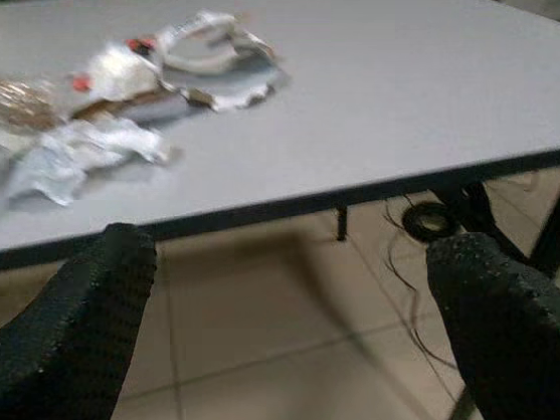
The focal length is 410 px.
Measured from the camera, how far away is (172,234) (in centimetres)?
21.9

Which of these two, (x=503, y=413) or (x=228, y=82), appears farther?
(x=228, y=82)

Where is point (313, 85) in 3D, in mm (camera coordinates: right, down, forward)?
(28, -104, 339)

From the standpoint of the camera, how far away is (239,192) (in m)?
0.229

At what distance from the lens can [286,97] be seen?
32.2 centimetres

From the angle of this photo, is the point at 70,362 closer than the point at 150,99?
Yes

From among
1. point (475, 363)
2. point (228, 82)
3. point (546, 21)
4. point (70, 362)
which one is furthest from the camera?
point (546, 21)

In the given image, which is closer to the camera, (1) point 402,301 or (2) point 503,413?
(2) point 503,413

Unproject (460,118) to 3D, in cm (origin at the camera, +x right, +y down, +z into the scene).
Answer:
(12.7, -6.4, 28.7)

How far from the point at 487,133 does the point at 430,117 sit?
3.9cm

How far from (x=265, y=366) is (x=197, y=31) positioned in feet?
2.306

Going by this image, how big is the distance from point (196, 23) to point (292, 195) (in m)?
0.175

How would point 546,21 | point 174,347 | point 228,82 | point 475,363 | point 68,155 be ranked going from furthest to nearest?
point 174,347, point 546,21, point 228,82, point 68,155, point 475,363

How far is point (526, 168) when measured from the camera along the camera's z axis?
0.842 ft

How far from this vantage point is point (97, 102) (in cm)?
27.9

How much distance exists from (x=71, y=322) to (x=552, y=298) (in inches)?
3.00

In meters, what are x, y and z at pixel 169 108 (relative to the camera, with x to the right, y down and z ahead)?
(-0.081, -0.075, 0.295)

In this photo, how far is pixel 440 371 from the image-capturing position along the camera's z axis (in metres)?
0.823

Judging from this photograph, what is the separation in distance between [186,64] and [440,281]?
0.281m

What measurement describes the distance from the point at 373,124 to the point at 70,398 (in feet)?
0.853

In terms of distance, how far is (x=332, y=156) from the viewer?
25.5 cm

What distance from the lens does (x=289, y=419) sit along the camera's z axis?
2.547 feet

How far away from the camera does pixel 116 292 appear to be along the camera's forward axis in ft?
0.242
